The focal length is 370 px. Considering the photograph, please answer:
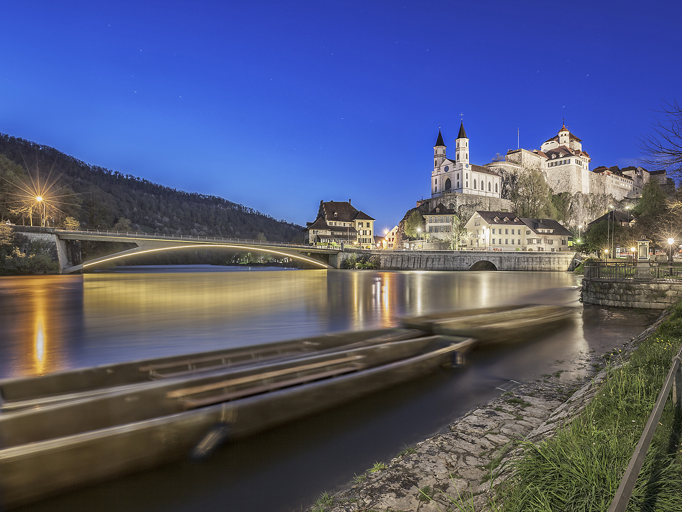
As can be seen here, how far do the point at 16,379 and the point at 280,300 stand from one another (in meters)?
22.6

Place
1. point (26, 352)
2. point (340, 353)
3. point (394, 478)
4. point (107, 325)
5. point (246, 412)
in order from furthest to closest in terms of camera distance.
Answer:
1. point (107, 325)
2. point (26, 352)
3. point (340, 353)
4. point (246, 412)
5. point (394, 478)

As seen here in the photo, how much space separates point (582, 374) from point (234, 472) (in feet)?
25.8

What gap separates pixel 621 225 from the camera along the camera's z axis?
61.1 m

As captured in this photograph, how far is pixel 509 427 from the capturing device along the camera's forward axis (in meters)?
5.15

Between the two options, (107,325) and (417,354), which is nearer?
(417,354)

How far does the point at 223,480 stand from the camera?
15.8ft

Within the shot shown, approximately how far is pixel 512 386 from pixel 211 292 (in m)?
30.9

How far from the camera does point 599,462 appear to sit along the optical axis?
9.21 ft

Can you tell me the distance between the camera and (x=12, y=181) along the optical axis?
55008 mm

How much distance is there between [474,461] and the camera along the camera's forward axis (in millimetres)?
4148

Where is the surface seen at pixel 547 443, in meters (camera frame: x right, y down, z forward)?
(1.87, 1.71, 3.27)

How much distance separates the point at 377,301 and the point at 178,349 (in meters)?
16.6

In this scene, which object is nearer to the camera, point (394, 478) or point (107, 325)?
point (394, 478)

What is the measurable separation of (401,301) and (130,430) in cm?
2406

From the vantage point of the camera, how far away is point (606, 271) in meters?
21.1

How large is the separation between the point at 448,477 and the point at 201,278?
59.1 meters

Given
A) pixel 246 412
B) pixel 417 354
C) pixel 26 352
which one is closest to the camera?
pixel 246 412

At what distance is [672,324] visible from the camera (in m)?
9.16

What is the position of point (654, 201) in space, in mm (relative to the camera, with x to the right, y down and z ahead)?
(51882, -8930, 59070)

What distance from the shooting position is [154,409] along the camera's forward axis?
5151 mm

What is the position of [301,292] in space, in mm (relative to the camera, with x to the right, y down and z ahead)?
(-3617, 3455, 34269)

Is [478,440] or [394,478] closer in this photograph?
[394,478]
